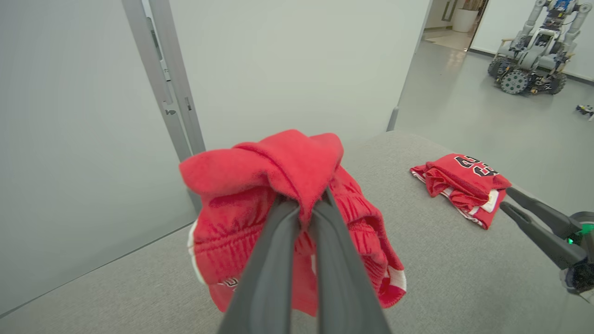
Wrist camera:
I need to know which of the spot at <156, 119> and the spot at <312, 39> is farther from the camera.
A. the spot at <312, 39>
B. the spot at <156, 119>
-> A
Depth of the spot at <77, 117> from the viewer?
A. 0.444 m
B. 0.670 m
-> A
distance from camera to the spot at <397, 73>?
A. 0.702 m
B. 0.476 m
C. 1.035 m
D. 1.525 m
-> C
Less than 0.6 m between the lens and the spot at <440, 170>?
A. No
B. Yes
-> B
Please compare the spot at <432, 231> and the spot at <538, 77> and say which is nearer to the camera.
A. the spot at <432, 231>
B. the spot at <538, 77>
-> A
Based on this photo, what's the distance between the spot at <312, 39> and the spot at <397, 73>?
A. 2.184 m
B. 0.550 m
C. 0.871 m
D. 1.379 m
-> B
